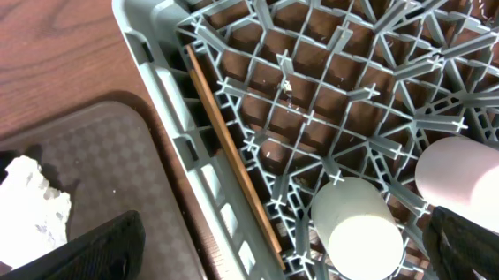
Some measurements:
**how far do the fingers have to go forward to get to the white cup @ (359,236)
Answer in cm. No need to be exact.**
9 cm

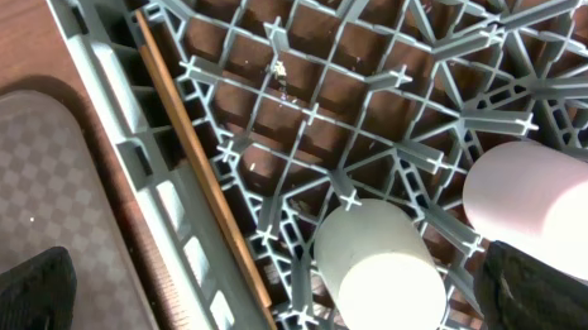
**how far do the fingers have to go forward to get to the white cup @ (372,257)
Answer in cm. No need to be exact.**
10 cm

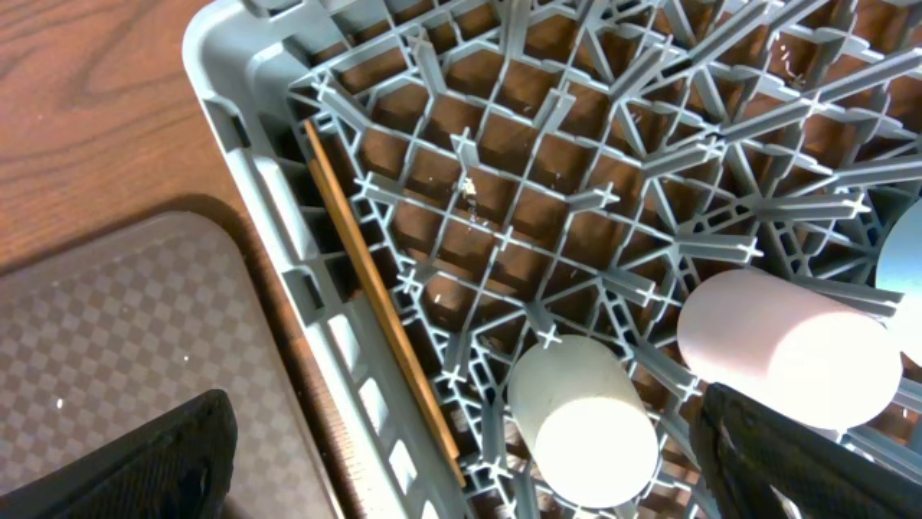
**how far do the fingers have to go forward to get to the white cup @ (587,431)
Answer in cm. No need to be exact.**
9 cm

